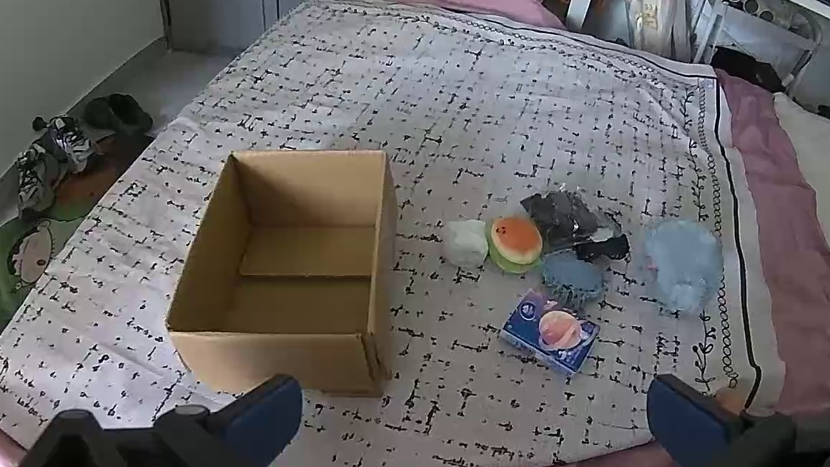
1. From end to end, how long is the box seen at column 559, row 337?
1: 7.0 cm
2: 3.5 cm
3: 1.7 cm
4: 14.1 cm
1: 7.0 cm
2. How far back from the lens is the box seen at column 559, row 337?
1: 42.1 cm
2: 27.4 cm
1: 42.1 cm
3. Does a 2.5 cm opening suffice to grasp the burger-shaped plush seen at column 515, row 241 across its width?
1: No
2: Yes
1: No
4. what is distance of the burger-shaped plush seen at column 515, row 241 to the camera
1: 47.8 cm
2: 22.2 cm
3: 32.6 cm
1: 47.8 cm
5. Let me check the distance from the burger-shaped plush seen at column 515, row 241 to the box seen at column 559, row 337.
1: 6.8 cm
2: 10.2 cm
2: 10.2 cm
